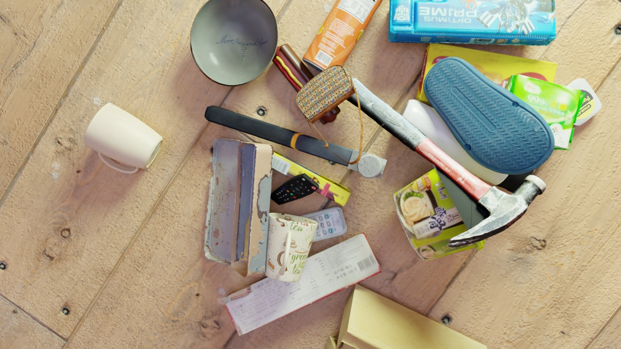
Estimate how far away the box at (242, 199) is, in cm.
73.9
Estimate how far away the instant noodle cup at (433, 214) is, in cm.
69.4
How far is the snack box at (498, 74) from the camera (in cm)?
71.5
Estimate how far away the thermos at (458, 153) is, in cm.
71.6
